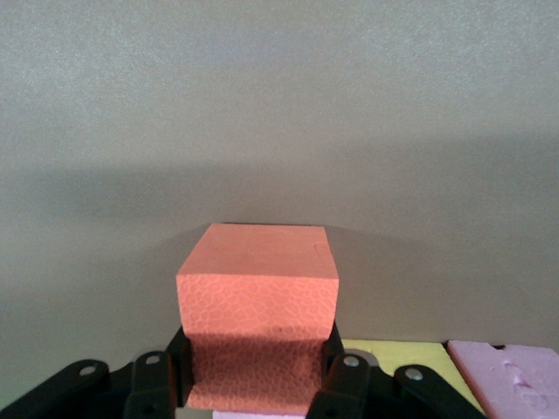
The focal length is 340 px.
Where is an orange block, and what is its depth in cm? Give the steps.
Pixel: (257, 285)
Endpoints: (180, 316), (332, 321)
Size in pixels = sqrt((332 - 180)**2 + (321 - 316)**2) = 152 px
Real size ~ 5.7 cm
Distance from the camera = focal length * real size / size in pixels = 340 * 5.7 / 152 = 12.8 cm
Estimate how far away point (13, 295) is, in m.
0.21
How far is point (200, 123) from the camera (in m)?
0.17
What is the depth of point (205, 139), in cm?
17.1
